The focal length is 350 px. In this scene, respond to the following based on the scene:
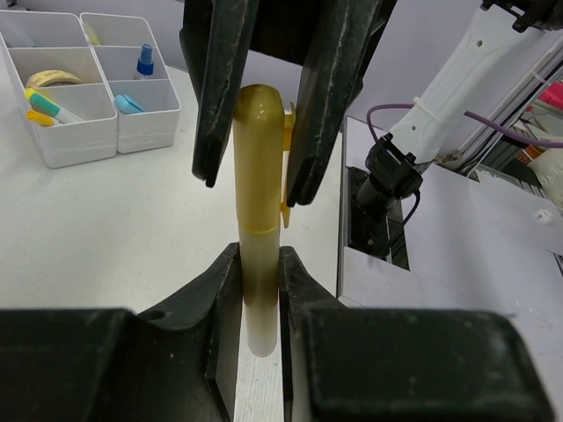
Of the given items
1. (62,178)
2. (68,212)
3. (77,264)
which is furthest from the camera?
(62,178)

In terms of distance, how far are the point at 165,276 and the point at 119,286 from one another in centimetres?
5.2

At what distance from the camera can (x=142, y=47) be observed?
1.578ft

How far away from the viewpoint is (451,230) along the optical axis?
66.7 centimetres

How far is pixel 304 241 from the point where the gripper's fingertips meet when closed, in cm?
37.8

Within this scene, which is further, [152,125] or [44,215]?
[152,125]

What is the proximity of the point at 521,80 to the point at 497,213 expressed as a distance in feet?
0.91

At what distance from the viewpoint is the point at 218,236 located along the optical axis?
0.48m

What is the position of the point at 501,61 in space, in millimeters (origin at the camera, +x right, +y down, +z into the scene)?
(252, -170, 379)

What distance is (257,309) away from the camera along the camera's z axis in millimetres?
134

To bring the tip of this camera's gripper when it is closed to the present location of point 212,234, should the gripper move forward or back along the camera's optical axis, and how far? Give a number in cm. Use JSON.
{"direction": "forward", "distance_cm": 32.6}

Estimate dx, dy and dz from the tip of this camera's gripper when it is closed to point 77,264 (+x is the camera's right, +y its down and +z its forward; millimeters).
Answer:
(-217, 40, 238)

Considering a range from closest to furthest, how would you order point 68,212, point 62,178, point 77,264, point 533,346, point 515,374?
point 515,374, point 77,264, point 68,212, point 62,178, point 533,346

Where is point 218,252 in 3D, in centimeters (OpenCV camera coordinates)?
(-7.5, 5.1, 46.0)

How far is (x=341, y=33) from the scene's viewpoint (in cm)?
7.0

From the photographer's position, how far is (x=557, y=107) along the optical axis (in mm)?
1436

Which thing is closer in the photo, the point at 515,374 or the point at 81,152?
the point at 515,374

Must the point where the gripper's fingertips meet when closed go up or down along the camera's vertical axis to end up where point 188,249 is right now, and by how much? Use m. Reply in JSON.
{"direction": "down", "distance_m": 0.029}

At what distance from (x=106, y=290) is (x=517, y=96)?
80.8 centimetres

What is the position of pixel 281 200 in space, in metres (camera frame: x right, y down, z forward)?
(0.002, -0.005, 0.117)

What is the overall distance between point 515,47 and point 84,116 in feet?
1.73

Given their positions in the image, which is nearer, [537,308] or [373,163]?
[373,163]

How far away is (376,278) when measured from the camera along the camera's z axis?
52.1cm

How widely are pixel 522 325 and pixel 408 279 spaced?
21.3cm

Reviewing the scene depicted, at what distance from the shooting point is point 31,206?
0.41m

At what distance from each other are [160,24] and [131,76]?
0.864 ft

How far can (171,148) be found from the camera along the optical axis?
558 mm
